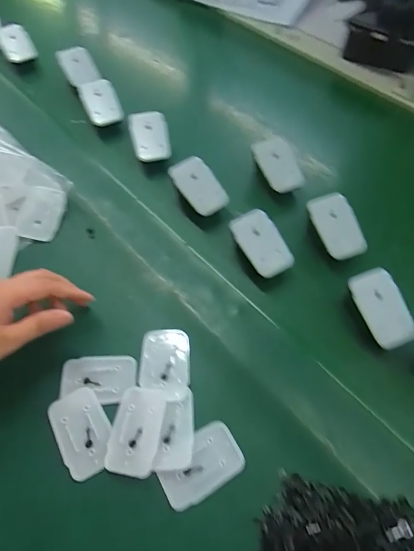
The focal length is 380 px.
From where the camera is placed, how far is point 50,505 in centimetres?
37.5

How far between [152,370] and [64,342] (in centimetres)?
10.7

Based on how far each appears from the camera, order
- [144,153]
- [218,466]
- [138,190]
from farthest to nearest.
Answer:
[138,190]
[144,153]
[218,466]

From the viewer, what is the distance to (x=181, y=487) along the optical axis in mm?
312

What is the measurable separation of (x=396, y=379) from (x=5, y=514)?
395 millimetres

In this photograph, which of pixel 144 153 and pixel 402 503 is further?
pixel 144 153

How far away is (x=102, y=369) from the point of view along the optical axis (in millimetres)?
362

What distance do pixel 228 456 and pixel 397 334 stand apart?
0.617 feet

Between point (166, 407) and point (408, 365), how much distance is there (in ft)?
0.759

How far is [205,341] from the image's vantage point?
0.393m

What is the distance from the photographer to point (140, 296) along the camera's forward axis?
0.407 metres

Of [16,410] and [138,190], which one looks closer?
[16,410]

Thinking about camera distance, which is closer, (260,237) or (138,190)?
(260,237)

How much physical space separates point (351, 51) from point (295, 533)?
612 mm

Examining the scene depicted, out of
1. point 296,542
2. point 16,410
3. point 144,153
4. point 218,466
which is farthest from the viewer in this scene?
point 144,153

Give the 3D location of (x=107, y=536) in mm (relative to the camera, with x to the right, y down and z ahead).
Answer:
(-99, 260, 376)

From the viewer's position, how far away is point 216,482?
12.35 inches

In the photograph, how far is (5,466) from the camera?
1.208 ft

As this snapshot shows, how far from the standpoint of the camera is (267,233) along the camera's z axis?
0.403m

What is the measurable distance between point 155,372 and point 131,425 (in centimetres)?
5.0

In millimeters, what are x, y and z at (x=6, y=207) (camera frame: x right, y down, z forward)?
(-239, -81, 451)

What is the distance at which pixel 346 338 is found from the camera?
38.7cm

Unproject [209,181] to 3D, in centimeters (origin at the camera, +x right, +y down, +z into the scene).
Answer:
(0.3, -10.8, 43.7)
